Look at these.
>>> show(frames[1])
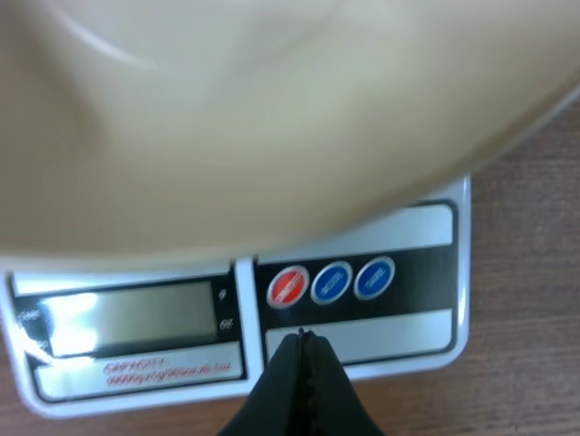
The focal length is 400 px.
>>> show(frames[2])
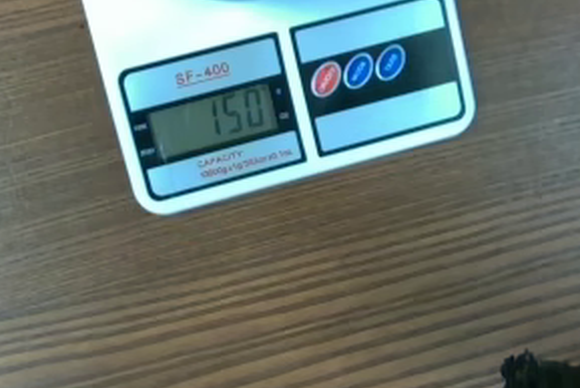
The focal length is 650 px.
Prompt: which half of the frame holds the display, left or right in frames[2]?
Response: left

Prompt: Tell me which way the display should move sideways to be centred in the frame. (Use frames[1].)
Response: right

